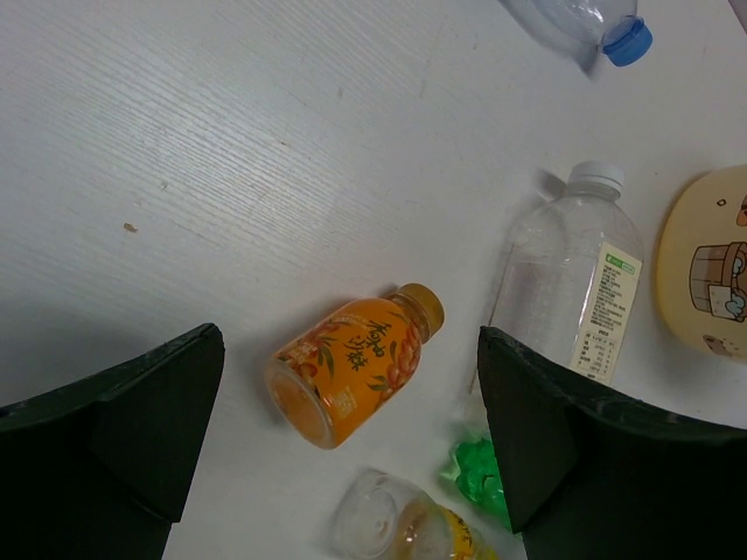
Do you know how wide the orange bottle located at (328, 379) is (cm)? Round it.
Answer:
6 cm
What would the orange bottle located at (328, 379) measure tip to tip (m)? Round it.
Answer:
0.12 m
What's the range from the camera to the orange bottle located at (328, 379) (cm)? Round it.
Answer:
24 cm
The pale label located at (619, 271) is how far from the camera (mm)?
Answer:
325 mm
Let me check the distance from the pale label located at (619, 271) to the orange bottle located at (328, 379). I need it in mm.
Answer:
226 mm
